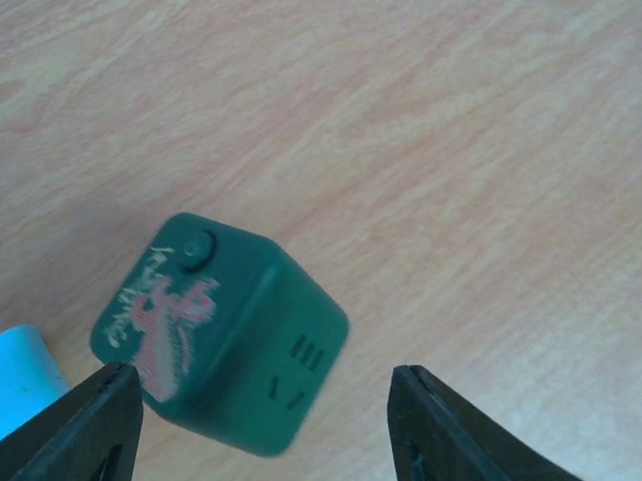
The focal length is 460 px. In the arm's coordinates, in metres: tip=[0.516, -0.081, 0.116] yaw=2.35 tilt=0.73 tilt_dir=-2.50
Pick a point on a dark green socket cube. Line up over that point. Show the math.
Dark green socket cube: pixel (231, 336)
Where the gripper would land: (251, 380)
Offset right in the picture: about -0.007 m
Offset up in the picture: about 0.011 m
Picture right, in the arm's axes = (cos(yaw), sin(yaw)) = (cos(2.35), sin(2.35)) = (-0.703, 0.711)
Picture up, in the arm's axes = (-sin(yaw), cos(yaw)) = (-0.711, -0.703)
Move = offset right * picture right + offset up * picture up = -0.007 * (-0.703, 0.711) + 0.011 * (-0.711, -0.703) = (-0.003, -0.013) m
Goal = tip + move = (0.516, -0.081) + (-0.003, -0.013) = (0.513, -0.094) m
Length of the move = sqrt((-0.003)^2 + (-0.013)^2) = 0.013 m
Lined up to begin with (within 0.02 m)? 0.013 < 0.02, so yes
